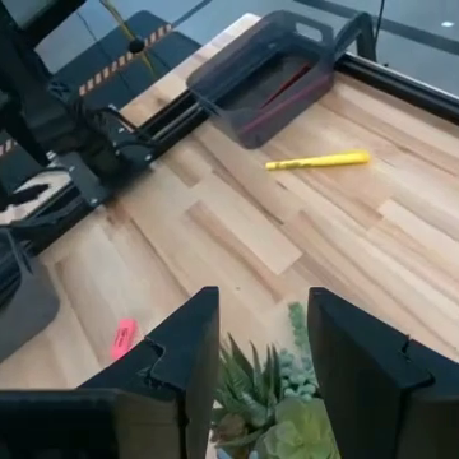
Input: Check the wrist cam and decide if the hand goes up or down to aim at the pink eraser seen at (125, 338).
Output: Down.
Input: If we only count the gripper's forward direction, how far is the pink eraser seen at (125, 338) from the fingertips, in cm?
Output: 33.4 cm.
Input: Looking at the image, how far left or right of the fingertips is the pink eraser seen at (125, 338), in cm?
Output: 13.8 cm to the left.
